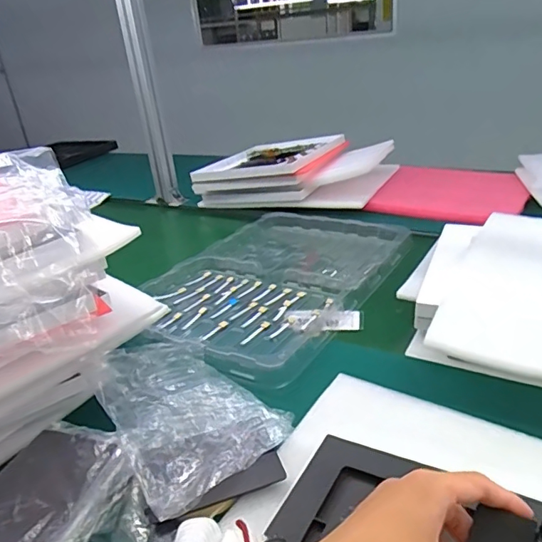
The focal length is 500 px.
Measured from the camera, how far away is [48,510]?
392 mm

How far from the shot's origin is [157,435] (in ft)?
1.528

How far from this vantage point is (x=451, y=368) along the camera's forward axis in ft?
1.836

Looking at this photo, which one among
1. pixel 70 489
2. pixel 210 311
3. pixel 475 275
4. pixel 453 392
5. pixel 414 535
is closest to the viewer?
pixel 414 535

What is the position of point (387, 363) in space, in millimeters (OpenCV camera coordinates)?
(139, 110, 590)

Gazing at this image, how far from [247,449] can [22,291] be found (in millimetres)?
240

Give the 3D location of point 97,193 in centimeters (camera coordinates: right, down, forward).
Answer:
(-44.3, -19.8, 129.2)

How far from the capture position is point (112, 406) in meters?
0.467

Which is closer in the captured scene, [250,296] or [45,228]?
[45,228]

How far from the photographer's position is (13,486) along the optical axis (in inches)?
16.28

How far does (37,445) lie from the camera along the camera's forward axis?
455 mm

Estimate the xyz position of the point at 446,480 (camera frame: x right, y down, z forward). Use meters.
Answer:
(0.099, 0.118, 0.277)

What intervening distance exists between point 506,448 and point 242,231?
0.623 m

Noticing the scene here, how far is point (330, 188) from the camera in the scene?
105.8 centimetres

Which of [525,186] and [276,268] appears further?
[525,186]

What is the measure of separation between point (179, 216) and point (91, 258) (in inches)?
28.69

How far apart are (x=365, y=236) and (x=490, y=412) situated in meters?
0.480

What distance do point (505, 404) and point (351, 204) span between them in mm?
583

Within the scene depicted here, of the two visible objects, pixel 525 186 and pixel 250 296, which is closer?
pixel 250 296

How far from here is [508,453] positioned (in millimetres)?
440

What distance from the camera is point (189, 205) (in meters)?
1.211

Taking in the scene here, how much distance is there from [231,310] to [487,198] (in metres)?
0.619

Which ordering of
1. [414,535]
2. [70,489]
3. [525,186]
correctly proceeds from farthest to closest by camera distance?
[525,186]
[70,489]
[414,535]
